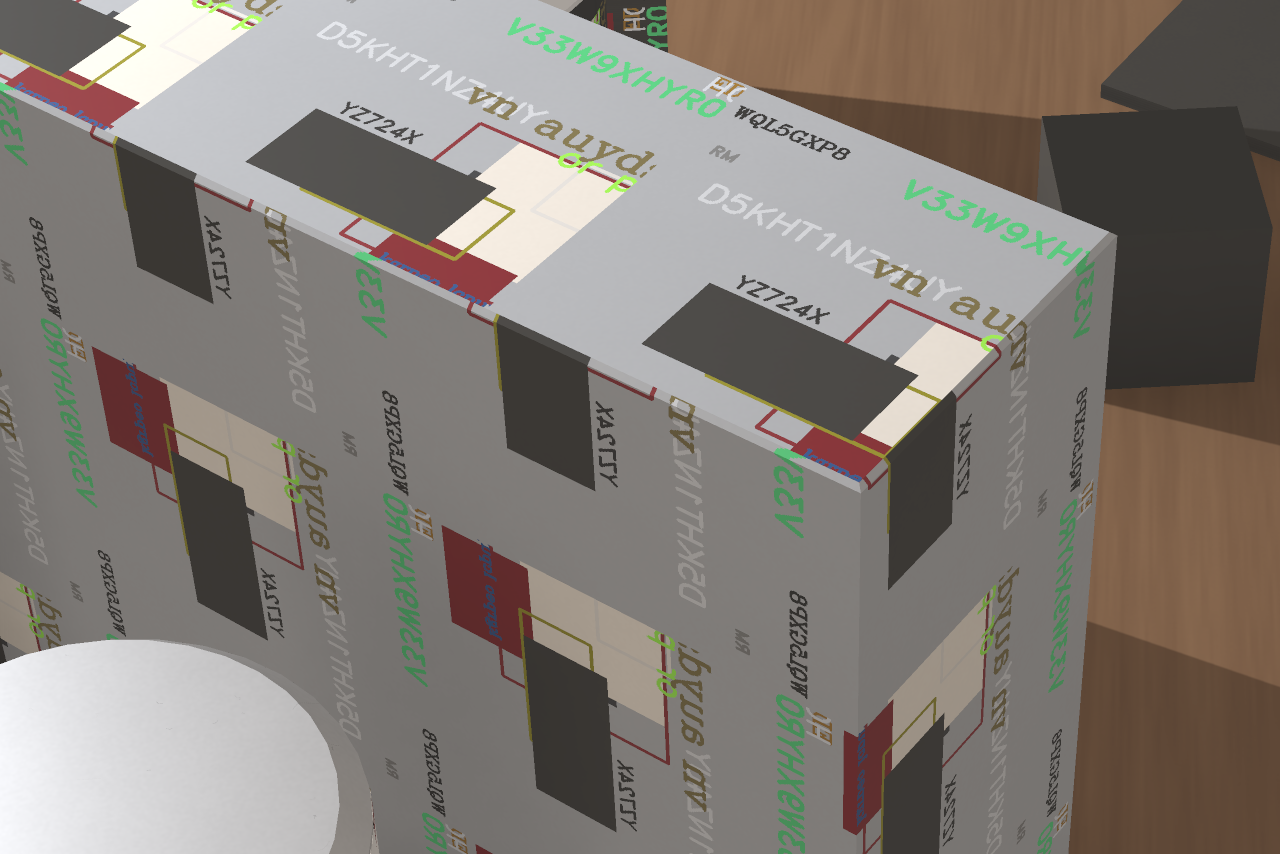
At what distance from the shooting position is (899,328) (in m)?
0.421

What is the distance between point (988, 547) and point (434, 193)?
0.296 feet

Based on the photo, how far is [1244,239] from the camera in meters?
0.622

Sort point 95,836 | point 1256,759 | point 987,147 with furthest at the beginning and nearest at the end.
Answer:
point 987,147 → point 1256,759 → point 95,836

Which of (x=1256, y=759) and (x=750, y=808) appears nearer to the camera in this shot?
(x=750, y=808)

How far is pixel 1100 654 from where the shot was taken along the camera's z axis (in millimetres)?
592

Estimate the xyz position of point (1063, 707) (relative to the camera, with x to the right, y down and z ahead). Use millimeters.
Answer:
(64, 42, 491)

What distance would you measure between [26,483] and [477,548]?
0.351ft

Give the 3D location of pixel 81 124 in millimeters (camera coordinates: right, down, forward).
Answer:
(-80, -43, 462)

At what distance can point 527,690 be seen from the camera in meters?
0.473

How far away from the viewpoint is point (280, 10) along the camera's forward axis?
1.576 feet

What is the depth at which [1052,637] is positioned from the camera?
47.5 cm

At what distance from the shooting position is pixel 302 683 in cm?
51.4

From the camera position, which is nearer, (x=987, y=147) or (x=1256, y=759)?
(x=1256, y=759)

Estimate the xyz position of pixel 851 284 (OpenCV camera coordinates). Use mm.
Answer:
(28, -19, 428)

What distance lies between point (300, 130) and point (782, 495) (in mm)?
96

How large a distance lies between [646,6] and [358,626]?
0.220 m

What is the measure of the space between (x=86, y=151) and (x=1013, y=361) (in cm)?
13.8

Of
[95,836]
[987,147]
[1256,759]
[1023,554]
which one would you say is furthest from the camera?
[987,147]

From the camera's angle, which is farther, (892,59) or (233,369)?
(892,59)

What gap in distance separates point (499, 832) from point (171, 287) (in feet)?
0.328

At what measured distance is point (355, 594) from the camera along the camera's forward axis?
19.21 inches

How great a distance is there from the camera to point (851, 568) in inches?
16.11
